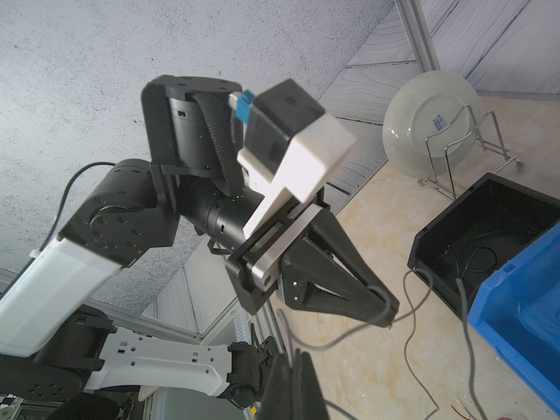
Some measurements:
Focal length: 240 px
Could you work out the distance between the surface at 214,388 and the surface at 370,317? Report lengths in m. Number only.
0.351
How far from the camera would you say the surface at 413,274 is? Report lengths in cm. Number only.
41.4
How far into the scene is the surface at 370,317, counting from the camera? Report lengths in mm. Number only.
150
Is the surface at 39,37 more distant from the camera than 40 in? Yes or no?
no
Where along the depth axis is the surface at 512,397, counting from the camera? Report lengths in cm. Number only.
25.9
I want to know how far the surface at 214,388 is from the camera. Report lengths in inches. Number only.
14.9
